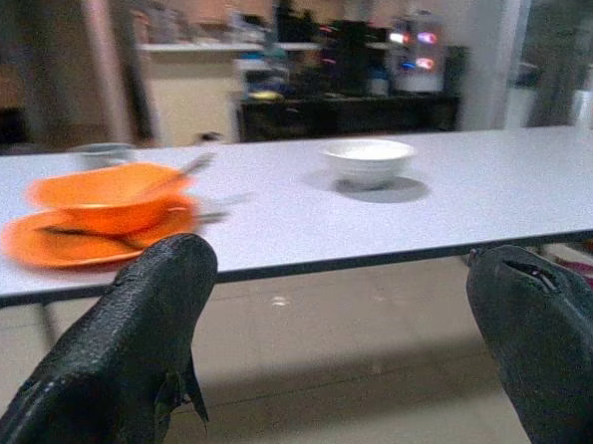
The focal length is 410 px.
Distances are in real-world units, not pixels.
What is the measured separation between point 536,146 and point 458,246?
0.583m

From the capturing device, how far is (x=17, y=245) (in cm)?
44.9

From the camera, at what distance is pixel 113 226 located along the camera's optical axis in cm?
45.3

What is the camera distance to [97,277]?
0.412m

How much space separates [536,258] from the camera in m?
0.084

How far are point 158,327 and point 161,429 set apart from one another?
21mm

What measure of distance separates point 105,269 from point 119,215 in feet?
0.195

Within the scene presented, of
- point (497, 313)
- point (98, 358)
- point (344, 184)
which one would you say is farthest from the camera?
point (344, 184)

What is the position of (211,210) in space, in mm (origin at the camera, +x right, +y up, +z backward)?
(-116, 15, -563)

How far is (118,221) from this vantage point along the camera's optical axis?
0.450m

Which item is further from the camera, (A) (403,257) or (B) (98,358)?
(A) (403,257)

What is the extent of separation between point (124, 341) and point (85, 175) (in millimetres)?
542

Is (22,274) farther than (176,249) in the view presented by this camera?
Yes

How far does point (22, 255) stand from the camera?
0.431m

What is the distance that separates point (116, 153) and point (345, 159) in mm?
385

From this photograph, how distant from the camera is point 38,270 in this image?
1.392ft

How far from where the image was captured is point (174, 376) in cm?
7.2

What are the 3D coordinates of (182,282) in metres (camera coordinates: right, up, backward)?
(-0.022, -0.012, -0.080)

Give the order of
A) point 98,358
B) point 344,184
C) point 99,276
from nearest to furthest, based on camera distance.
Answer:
point 98,358
point 99,276
point 344,184

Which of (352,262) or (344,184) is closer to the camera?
(352,262)

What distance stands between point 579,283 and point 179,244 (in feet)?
0.255

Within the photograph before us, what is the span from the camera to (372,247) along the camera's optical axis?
0.467 metres

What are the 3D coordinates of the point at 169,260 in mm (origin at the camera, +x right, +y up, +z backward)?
(-24, -7, -80)
